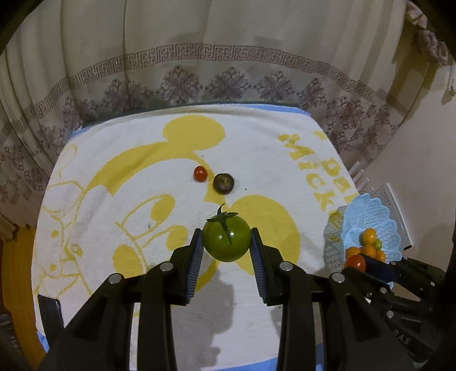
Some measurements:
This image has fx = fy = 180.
1. Along the image's horizontal, which way should someone push the green tomato located at (x=227, y=241) to move it toward the red tomato located at (x=355, y=262), right or left?
right
2. If this image were rotated a full 360 degrees, on which side of the green tomato located at (x=227, y=241) would the red tomato located at (x=355, y=262) be, right or left?
right
